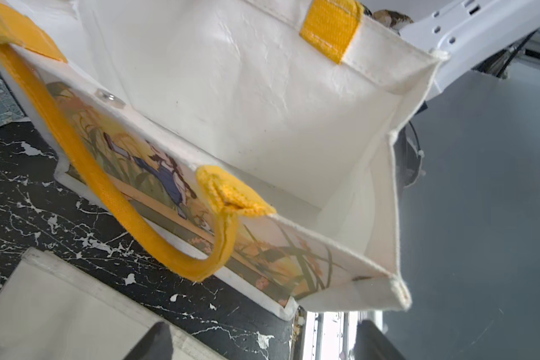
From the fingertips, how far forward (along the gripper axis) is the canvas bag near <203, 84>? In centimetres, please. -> 22.2
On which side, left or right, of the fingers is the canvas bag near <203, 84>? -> left
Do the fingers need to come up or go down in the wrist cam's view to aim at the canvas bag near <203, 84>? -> up
